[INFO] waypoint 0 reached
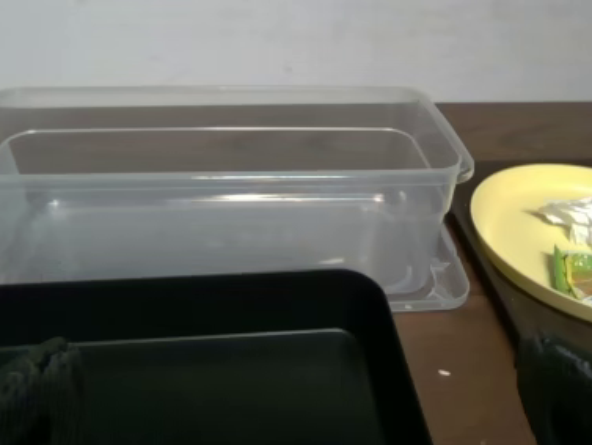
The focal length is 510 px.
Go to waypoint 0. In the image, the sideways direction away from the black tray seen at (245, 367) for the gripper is right.
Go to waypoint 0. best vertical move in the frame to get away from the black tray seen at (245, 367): up
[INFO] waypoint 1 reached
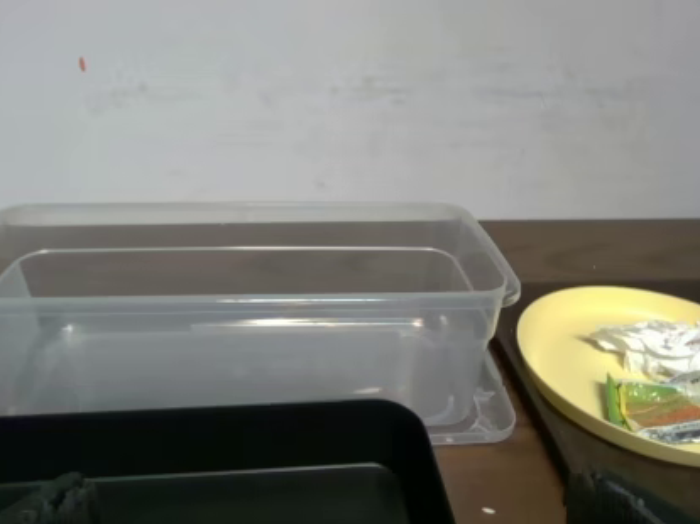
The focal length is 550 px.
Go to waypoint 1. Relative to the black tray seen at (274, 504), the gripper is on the right.
